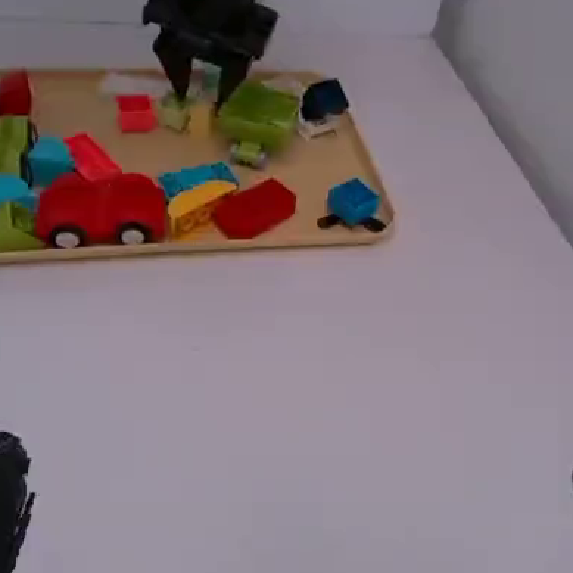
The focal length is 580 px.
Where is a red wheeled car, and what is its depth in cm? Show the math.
Pixel: (120, 209)
Opposite edges: (37, 211), (165, 211)
Size in the image = 165 - 37 = 128 px
Physical size ≈ 9.4 cm
Depth = focal length * physical size / size in the image = 580 * 9.4 / 128 = 42.6 cm
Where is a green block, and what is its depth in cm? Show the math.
Pixel: (9, 224)
Opposite edges: (10, 202), (13, 250)
Size in the image = sqrt((13 - 10)^2 + (250 - 202)^2) = 48 px
Physical size ≈ 3.6 cm
Depth = focal length * physical size / size in the image = 580 * 3.6 / 48 = 43.5 cm
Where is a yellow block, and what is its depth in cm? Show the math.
Pixel: (189, 209)
Opposite edges: (193, 188), (208, 220)
Size in the image = sqrt((208 - 193)^2 + (220 - 188)^2) = 35 px
Physical size ≈ 2.8 cm
Depth = focal length * physical size / size in the image = 580 * 2.8 / 35 = 46.4 cm
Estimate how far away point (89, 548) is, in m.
0.306
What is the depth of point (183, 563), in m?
0.307
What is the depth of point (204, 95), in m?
0.606
